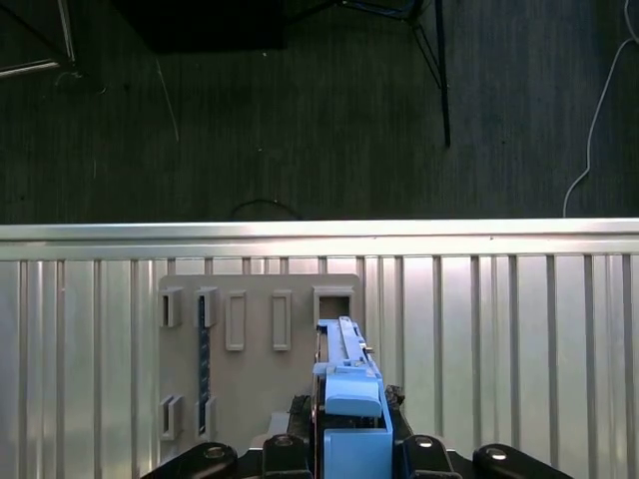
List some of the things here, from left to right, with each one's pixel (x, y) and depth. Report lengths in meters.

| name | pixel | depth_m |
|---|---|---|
| black metal stand | [66, 61] | 1.055 |
| black metal stand | [411, 15] | 1.140 |

